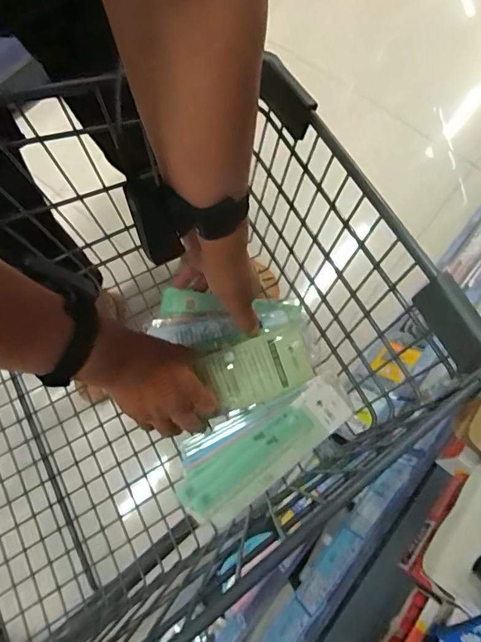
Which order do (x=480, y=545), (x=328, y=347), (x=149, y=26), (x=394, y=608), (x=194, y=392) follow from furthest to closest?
(x=328, y=347) → (x=194, y=392) → (x=394, y=608) → (x=480, y=545) → (x=149, y=26)

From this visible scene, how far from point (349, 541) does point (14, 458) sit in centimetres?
41.9

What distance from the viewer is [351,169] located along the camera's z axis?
37.2 cm

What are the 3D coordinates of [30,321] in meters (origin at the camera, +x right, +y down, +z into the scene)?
(-0.147, 0.000, 0.315)

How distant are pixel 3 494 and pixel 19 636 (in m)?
0.153

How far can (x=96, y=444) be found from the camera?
556mm

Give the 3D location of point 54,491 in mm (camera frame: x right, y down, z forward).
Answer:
(-227, 209, 546)

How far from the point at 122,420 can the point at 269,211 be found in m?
0.312

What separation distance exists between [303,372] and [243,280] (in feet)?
0.494

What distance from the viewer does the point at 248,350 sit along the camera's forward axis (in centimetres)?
52.4

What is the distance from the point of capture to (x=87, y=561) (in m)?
0.517

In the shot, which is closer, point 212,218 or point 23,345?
point 23,345

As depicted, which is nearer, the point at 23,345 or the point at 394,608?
the point at 23,345

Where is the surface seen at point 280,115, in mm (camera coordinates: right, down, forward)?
(38, -195, 423)

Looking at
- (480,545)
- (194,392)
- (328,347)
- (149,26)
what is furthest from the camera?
(328,347)

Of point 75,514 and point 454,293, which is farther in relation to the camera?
point 75,514

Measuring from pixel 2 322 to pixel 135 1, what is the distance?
21.0 centimetres

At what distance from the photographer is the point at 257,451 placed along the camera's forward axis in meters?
0.499

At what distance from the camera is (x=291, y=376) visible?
1.741 feet

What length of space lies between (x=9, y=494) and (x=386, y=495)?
44.2 centimetres

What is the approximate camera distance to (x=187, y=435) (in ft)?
1.793

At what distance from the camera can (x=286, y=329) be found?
1.749 feet

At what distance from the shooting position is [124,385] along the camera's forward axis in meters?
0.392
